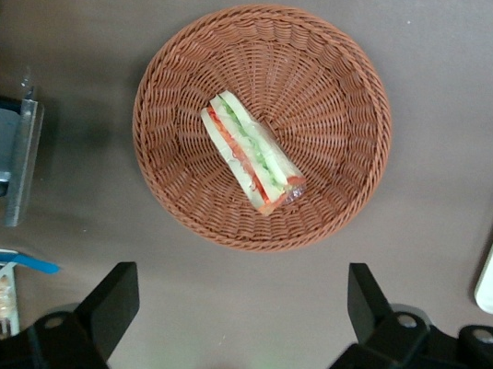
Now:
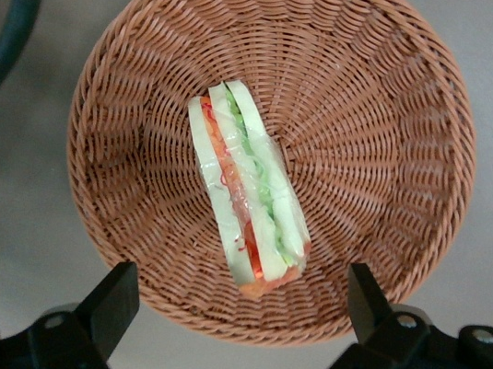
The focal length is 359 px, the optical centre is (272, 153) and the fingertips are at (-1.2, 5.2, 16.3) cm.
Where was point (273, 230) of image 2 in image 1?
[268, 175]
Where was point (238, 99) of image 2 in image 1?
[229, 103]
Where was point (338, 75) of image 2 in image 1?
[288, 66]
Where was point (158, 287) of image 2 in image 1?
[218, 231]
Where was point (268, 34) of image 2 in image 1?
[236, 54]
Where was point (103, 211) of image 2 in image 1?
[171, 194]
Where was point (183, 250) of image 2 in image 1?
[227, 206]
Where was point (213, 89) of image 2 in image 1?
[212, 101]
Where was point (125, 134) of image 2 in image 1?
[168, 144]
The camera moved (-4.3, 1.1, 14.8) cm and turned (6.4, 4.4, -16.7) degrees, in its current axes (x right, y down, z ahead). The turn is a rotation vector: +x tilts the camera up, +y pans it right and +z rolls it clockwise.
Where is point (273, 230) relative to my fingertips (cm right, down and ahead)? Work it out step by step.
In image 1: (268, 175)
Lens distortion: small
With the camera's turn undone = (268, 175) rotated by (-6.4, -4.4, 16.7) degrees = (228, 209)
Disparity in x = 228 - 273 = -45 px
Pixels from centre = 228 - 272 = -44 px
Depth = (focal length · move right - pixels from centre · move ahead) / disparity = (359 · (-4.3) - (-44) · 14.8) / (-45) = (-1543.7 - (-651.2)) / (-45) = -892.5 / (-45) = 19.8 cm
Right of the camera = (x - centre x) · depth / focal length = (273 - 272) · 19.8 / 359 = 0.1 cm
Down from the camera = (y - centre y) · depth / focal length = (230 - 153) · 19.8 / 359 = 4.2 cm
From the fingertips = (right, down, depth) - fingertips = (0.1, 4.2, 19.8) - (-1.2, 5.2, 16.3) = (1.3, -1.0, 3.5) cm
Between the fingers? no
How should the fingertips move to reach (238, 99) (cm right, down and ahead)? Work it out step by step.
In image 1: (229, 103)
Lens distortion: small
With the camera's turn undone = (229, 103) rotated by (-6.4, -4.4, 16.7) degrees = (212, 128)
Disparity in y = 128 - 99 = 29 px
Pixels from centre = 128 - 153 = -25 px
Depth = (focal length · move down - pixels from centre · move ahead) / disparity = (359 · 1.1 - (-25) · 14.8) / 29 = (394.9 - (-370)) / 29 = 764.9 / 29 = 26.4 cm
Right of the camera = (x - centre x) · depth / focal length = (238 - 272) · 26.4 / 359 = -2.5 cm
Down from the camera = (y - centre y) · depth / focal length = (99 - 153) · 26.4 / 359 = -4.0 cm
From the fingertips = (right, down, depth) - fingertips = (-2.5, -4.0, 26.4) - (-1.2, 5.2, 16.3) = (-1.3, -9.2, 10.1) cm
Between the fingers? no
